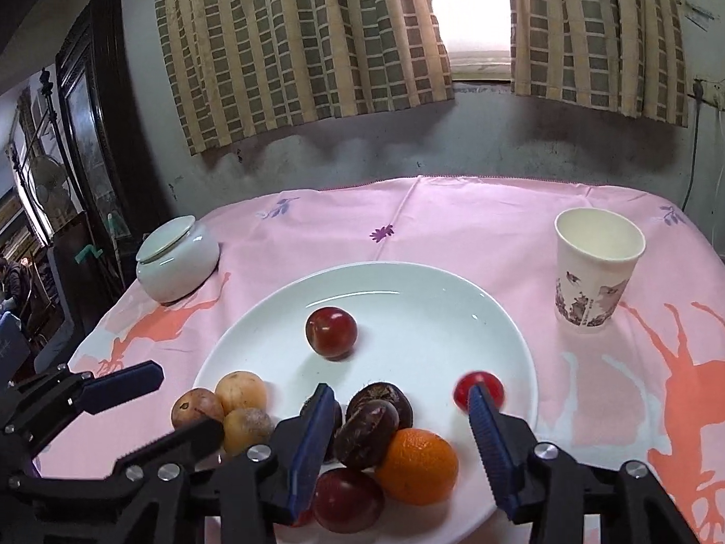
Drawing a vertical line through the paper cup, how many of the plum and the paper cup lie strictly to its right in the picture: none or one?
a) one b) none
b
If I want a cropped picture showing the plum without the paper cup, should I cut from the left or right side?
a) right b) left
a
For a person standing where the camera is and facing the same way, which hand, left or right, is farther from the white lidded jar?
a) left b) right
b
